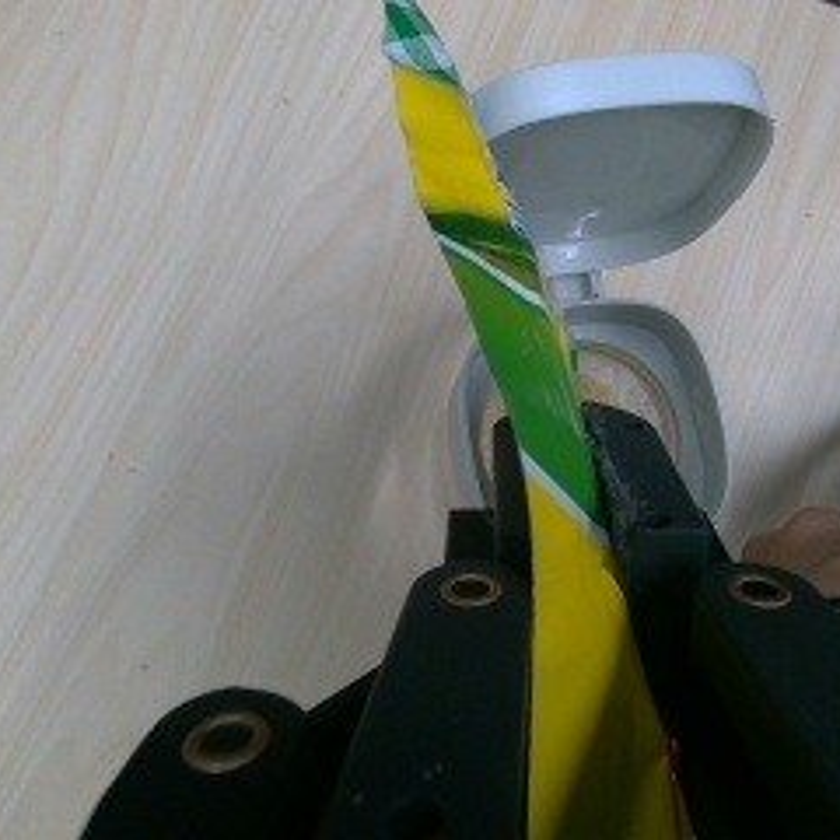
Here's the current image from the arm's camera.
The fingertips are 20 cm off the work surface.
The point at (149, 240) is 0 cm above the work surface.
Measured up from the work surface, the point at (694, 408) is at 9 cm.
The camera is 31 cm above the work surface.
